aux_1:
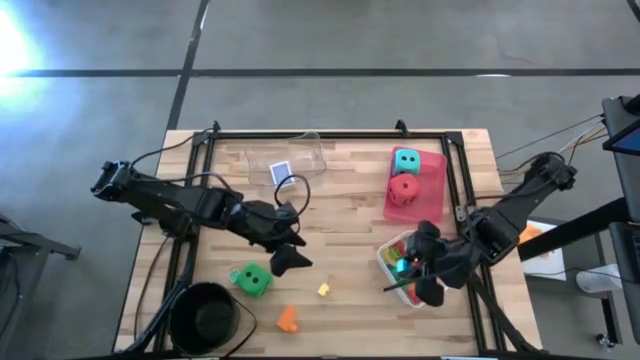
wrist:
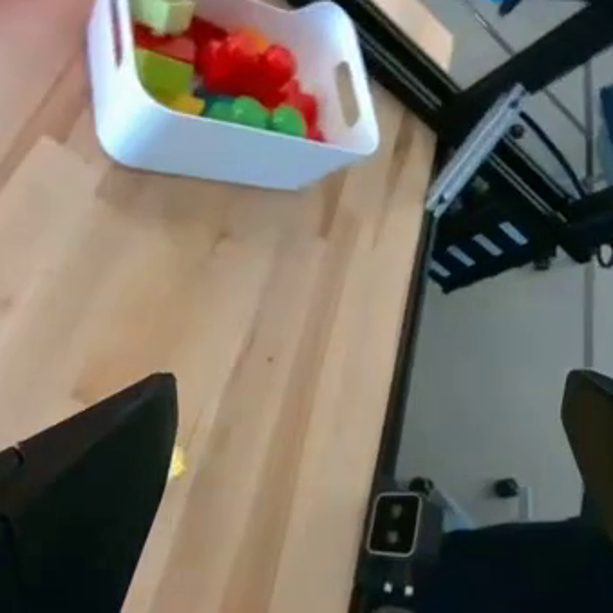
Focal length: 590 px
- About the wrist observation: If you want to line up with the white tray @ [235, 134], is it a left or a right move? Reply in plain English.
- Horizontally, the white tray @ [235, 134] is offset from the gripper to the left.
